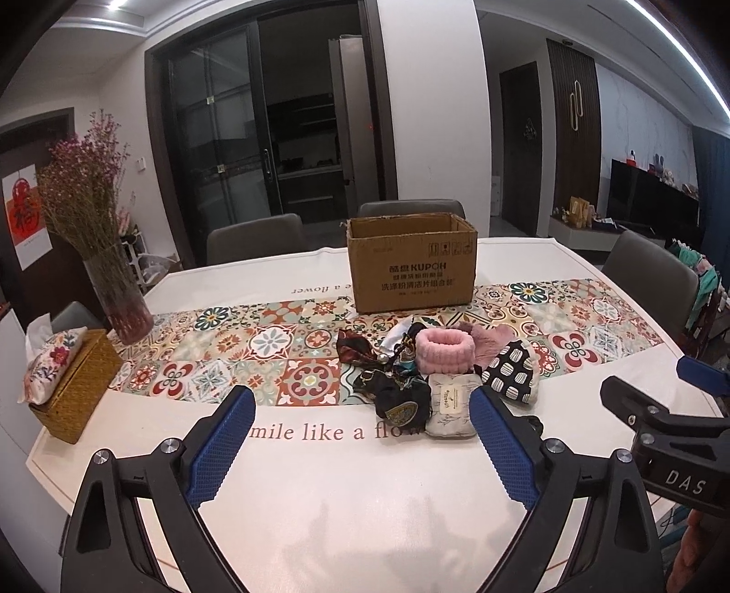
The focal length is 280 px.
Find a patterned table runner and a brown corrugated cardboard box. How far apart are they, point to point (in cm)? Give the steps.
Patterned table runner: at (277, 349), depth ≈ 48.2 cm
Brown corrugated cardboard box: at (414, 260), depth ≈ 47.8 cm
Difference across the image ≈ 28.7 cm
Depth difference = 48.2 - 47.8 = 0.4 cm
Straight-line distance = √(difference across the image² + depth difference²) = √(28.7² + 0.4²) = 28.7 cm
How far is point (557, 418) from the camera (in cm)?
29.1
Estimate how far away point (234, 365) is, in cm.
45.2
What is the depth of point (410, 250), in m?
0.47
